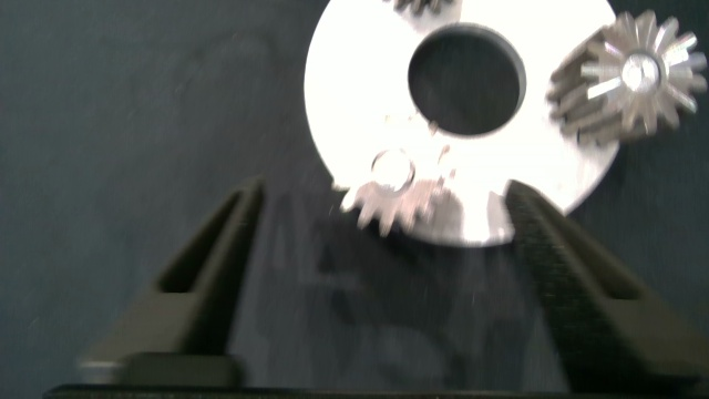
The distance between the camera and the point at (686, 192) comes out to 6 in.
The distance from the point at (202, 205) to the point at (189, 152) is 1 in.
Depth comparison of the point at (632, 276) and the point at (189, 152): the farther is the point at (189, 152).
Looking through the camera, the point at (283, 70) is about 7 in away.
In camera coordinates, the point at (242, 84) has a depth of 7 in.
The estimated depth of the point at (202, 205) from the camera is 7 in.
